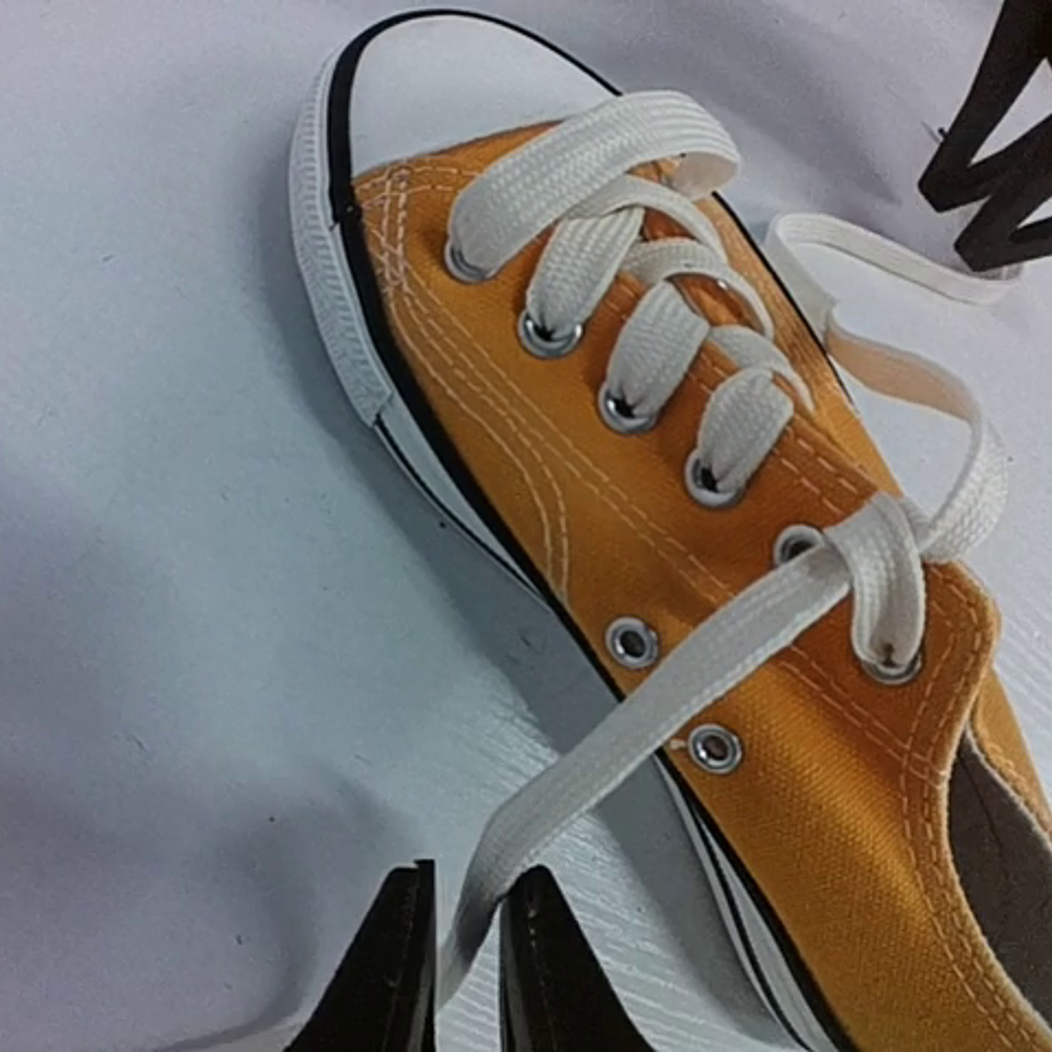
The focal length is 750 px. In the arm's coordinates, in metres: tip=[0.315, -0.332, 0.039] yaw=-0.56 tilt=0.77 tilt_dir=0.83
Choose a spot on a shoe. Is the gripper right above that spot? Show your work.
Shoe: at (562, 329)
Spot straight below the gripper: (446, 852)
Error right in the image ≈ 0.010 m
Error up in the image ≈ 0.078 m
Image right, in the arm's axes = (cos(yaw), sin(yaw)) = (cos(-0.56), sin(-0.56)) = (0.847, -0.531)
Image up, in the arm's axes = (-sin(yaw), cos(yaw)) = (0.531, 0.847)
Move = error right × image right + error up × image up = 0.010 × (0.847, -0.531) + 0.078 × (0.531, 0.847) = (0.050, 0.061) m
New position = tip + move = (0.315, -0.332) + (0.050, 0.061) = (0.365, -0.271) m
Length of the move = √(0.050² + 0.061²) = 0.079 m
Lined up (within 0.02 m)? 0.079 ≥ 0.02, so no
